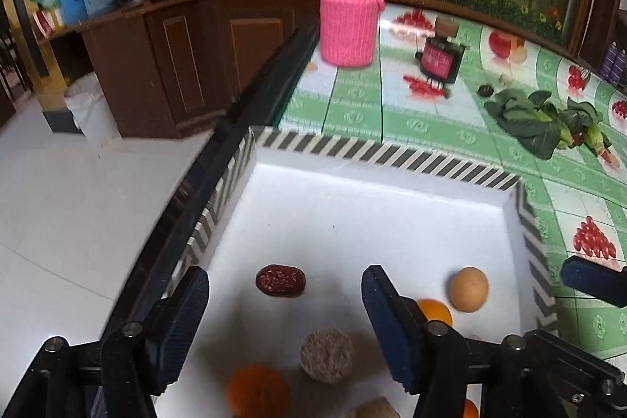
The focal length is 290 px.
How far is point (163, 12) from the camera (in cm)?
98.3
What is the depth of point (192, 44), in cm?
116.6
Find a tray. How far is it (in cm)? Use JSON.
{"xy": [318, 204], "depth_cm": 21.1}
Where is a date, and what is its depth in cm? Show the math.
Pixel: (276, 281)
Edges: (255, 278), (304, 283)
Span in pixels = √((304 − 255)² + (283 − 278)²) = 49 px
Real span ≈ 2.9 cm
Distance = focal length × real span / span in pixels = 290 × 2.9 / 49 = 17.2 cm
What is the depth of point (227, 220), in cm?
20.0
